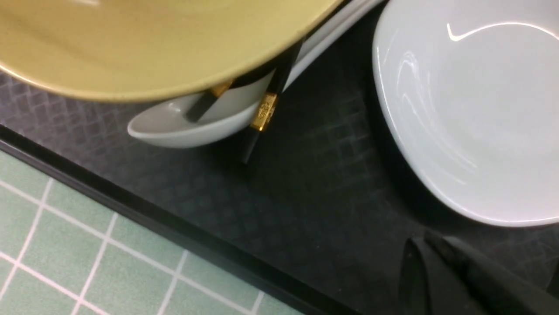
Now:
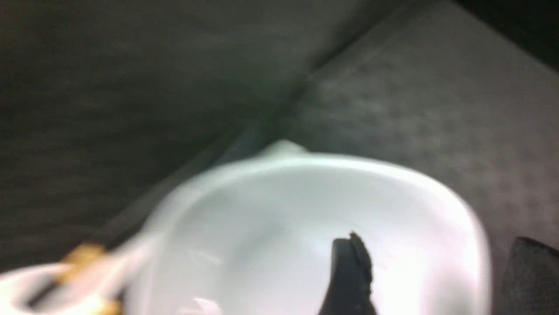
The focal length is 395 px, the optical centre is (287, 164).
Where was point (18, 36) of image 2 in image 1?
out of view
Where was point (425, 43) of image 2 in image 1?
out of view
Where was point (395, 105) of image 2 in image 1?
out of view
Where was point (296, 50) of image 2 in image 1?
out of view
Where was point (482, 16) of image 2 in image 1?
out of view
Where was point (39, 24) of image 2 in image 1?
out of view
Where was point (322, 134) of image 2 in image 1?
out of view
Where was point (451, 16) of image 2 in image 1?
out of view
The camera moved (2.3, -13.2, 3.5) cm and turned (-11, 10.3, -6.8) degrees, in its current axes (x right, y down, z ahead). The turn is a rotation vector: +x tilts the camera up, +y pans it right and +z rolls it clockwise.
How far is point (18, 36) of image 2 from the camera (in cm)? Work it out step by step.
Match in image 1: out of view, so can't triangulate
Depth by eye ≈ 16.9 cm
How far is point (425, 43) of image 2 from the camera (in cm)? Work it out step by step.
Match in image 1: out of view, so can't triangulate
Depth by eye ≈ 17.1 cm
